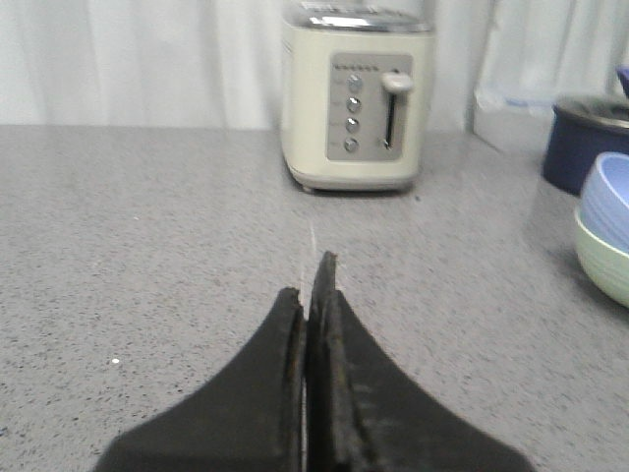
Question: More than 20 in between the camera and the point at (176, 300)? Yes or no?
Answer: no

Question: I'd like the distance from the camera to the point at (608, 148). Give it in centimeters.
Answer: I'd estimate 53.3 cm.

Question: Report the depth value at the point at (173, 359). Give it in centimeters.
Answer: Roughly 29.9 cm from the viewpoint.

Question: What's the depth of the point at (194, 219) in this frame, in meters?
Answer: It's about 0.470 m away.

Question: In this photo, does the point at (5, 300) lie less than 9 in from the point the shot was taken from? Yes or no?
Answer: no

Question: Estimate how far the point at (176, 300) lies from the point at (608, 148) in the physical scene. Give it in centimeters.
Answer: About 47.9 cm apart.

